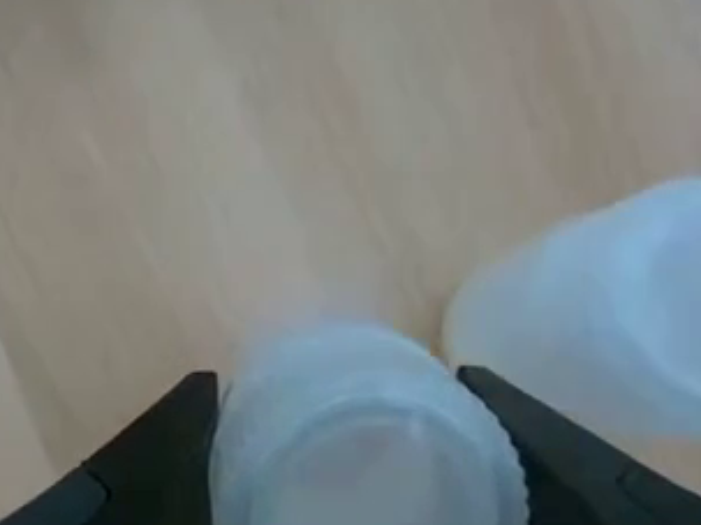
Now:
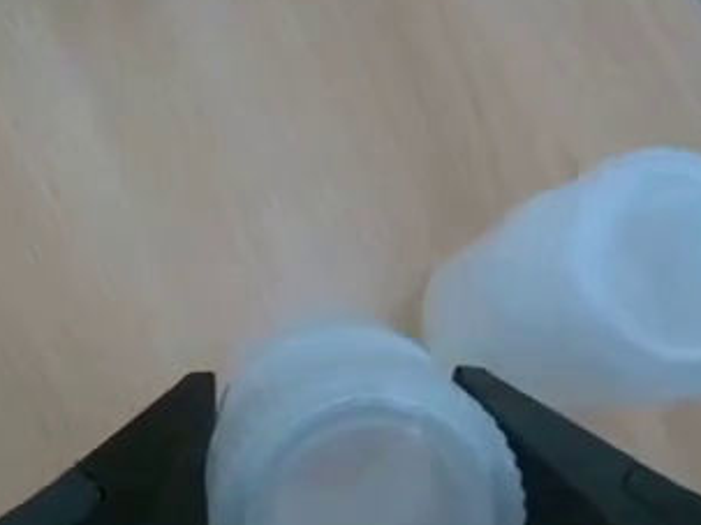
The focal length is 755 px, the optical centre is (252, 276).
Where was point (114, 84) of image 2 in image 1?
[262, 65]
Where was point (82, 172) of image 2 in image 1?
[229, 152]
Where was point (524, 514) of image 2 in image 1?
on the gripper
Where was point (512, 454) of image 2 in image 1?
on the gripper
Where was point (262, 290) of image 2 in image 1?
[407, 278]
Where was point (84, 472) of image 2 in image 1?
on the gripper
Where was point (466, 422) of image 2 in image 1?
on the gripper
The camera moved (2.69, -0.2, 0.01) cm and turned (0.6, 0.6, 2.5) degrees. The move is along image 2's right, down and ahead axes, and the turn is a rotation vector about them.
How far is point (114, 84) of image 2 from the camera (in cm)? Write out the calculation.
Same point in image 1: (262, 65)
Lens distortion: small
With the camera's turn undone = (262, 65) rotated by (-0.6, -0.6, -2.5) degrees = (245, 73)
Parallax in x = 245 - 114 = 131 px
Pixels from centre = 245 - 252 = -7 px
Depth = (focal length * move right - pixels from centre * move ahead) / parallax = (755 * 2.69 - (-7) * 0.01) / 131 = (2030.95 - (-0.07)) / 131 = 2031.02 / 131 = 15.5 cm
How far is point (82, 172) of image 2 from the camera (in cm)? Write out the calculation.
Same point in image 1: (229, 152)
Lens distortion: small
With the camera's turn undone = (229, 152) rotated by (-0.6, -0.6, -2.5) degrees = (216, 161)
Parallax in x = 216 - 82 = 134 px
Pixels from centre = 216 - 252 = -36 px
Depth = (focal length * move right - pixels from centre * move ahead) / parallax = (755 * 2.69 - (-36) * 0.01) / 134 = (2030.95 - (-0.36)) / 134 = 2031.31 / 134 = 15.2 cm
